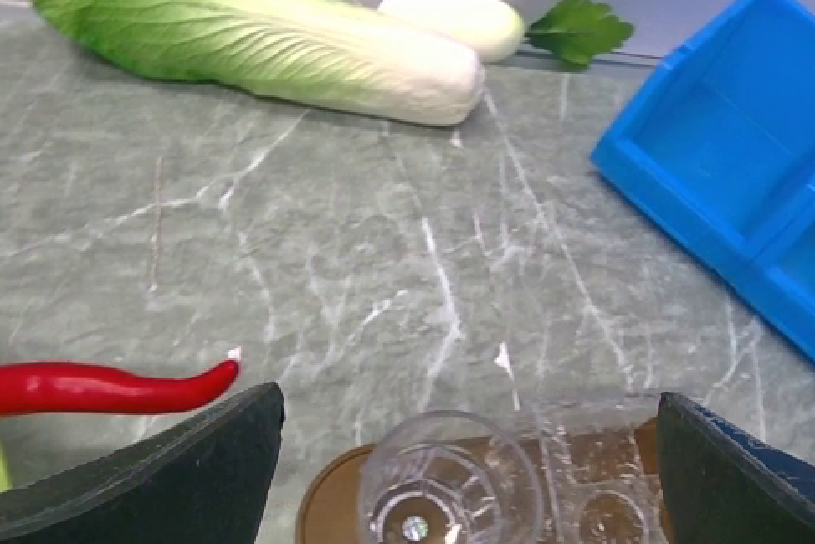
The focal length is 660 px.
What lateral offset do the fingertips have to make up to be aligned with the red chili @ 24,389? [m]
Left 0.181m
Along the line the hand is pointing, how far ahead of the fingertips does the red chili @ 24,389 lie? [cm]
Roughly 6.1cm
